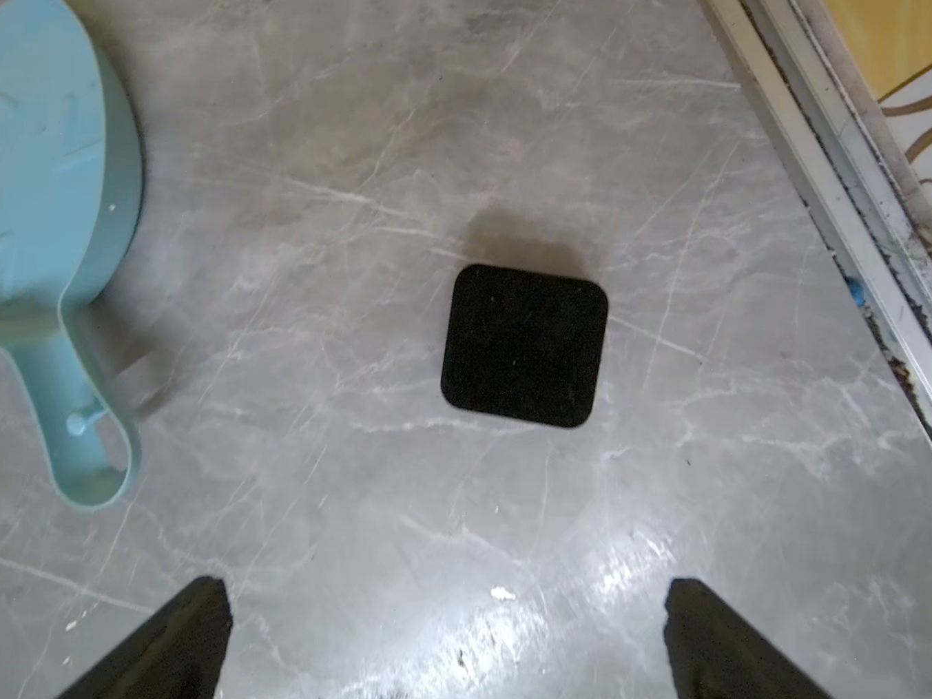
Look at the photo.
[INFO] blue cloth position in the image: Not visible
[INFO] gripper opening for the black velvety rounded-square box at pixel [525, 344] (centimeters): 5.7
